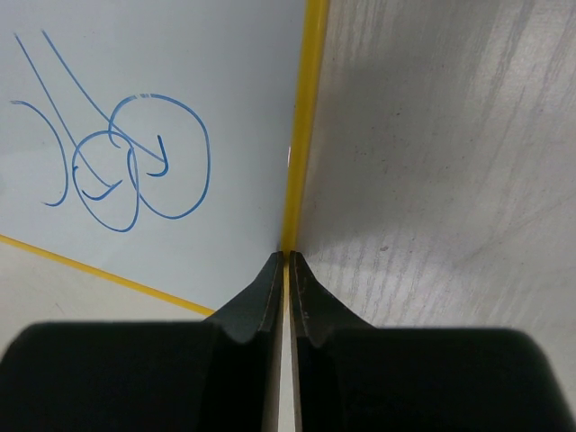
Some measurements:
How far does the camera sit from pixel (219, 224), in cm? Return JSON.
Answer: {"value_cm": 15.5}
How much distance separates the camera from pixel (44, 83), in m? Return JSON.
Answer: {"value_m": 0.146}
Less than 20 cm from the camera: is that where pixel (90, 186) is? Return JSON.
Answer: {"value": true}
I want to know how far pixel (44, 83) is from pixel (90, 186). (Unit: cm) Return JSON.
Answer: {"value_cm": 4.8}
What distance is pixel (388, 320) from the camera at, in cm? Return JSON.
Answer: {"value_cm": 15.4}
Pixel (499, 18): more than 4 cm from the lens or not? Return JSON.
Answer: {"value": true}
